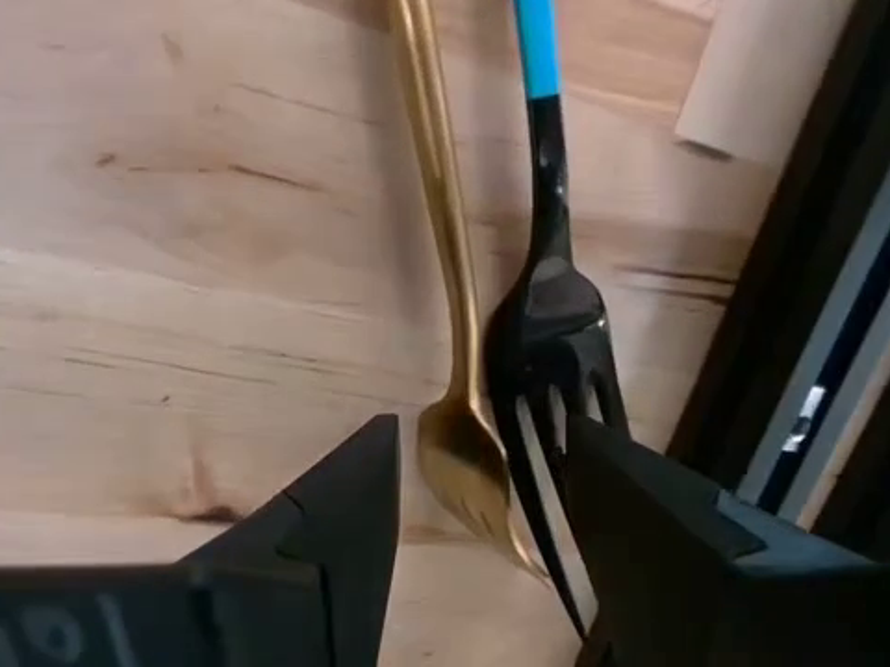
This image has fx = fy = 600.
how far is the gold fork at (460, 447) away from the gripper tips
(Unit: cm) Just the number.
0.6
